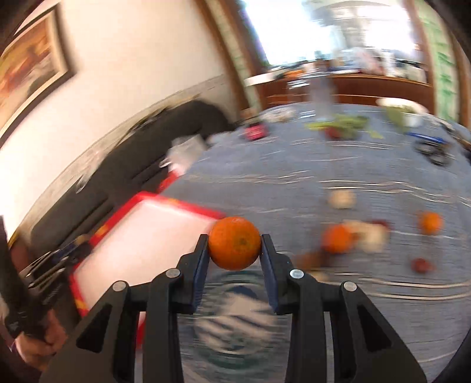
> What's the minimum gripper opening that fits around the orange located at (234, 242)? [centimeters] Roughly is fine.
roughly 3 cm
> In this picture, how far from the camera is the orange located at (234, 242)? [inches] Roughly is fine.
roughly 4 in
